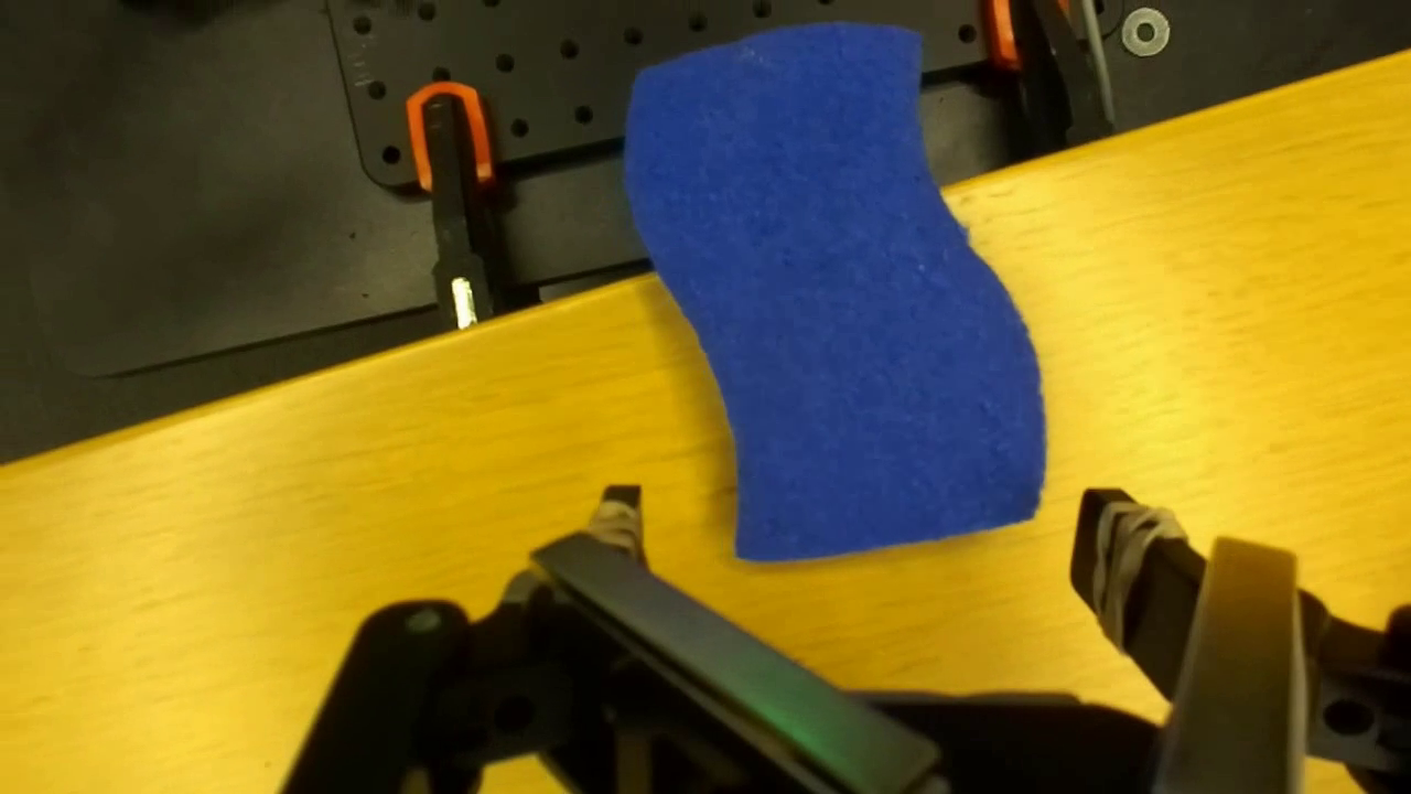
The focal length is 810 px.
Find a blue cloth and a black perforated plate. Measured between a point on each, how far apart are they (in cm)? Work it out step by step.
Blue cloth: pixel (835, 288), depth ~ 16.7 cm
Black perforated plate: pixel (551, 56), depth ~ 31.7 cm
Offset across the image ~ 14.2 cm
Depth offset = 31.7 - 16.7 = 15.0 cm
Total distance = sqrt(offset across the image**2 + depth offset**2) = sqrt(14.2**2 + 15.0**2) = 20.7 cm
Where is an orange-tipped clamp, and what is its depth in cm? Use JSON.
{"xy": [463, 92], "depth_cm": 31.0}
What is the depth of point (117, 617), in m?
0.19
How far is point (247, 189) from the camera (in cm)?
33.8
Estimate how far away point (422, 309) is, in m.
0.34
